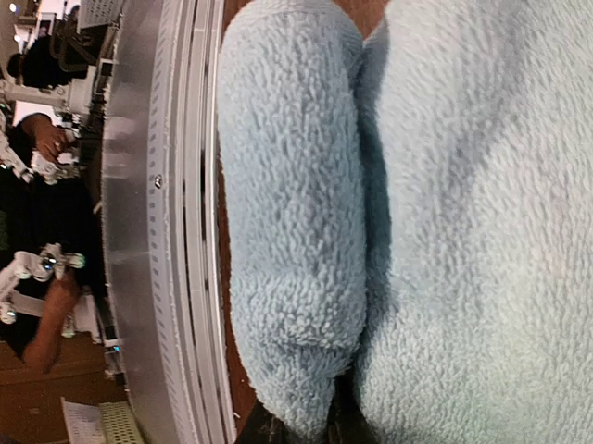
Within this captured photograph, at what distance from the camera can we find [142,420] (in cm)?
48.6

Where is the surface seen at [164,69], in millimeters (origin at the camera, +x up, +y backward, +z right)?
(124, -221, -112)

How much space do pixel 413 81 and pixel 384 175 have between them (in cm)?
1.9

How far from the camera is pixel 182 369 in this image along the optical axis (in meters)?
0.21

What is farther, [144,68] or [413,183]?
[144,68]

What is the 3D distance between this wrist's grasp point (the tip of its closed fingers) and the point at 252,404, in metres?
0.07

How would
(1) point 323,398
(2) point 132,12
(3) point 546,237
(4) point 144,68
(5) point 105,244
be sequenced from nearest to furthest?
(3) point 546,237 → (1) point 323,398 → (4) point 144,68 → (2) point 132,12 → (5) point 105,244

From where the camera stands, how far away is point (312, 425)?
0.06 metres

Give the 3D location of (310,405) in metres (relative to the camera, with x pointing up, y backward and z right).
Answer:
(-0.043, -0.065, 0.002)

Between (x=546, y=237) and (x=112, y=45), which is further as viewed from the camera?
(x=112, y=45)

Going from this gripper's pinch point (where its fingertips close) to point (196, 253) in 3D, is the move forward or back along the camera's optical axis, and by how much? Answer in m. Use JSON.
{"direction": "forward", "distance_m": 0.084}

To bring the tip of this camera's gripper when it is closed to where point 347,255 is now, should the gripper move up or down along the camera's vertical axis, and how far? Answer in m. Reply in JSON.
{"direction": "up", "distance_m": 0.048}

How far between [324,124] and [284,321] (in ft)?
0.13

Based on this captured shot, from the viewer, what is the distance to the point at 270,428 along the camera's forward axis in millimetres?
62

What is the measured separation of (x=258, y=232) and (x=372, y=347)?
0.04 meters

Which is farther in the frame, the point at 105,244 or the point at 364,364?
the point at 105,244

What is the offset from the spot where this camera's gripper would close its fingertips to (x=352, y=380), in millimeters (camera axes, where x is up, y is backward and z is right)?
(15, 21, 11)

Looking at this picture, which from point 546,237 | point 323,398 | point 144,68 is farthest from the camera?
point 144,68

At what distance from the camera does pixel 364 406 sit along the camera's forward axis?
0.07 m

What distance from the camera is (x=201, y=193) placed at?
0.560 ft

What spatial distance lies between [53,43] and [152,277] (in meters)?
2.46

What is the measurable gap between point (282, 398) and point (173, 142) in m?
0.18

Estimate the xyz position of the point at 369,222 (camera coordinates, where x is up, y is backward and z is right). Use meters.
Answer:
(0.000, -0.065, 0.014)

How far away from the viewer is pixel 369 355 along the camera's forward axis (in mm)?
66

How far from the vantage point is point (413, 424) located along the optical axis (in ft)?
0.20

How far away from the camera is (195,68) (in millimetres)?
175

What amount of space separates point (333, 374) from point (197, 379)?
0.17 metres
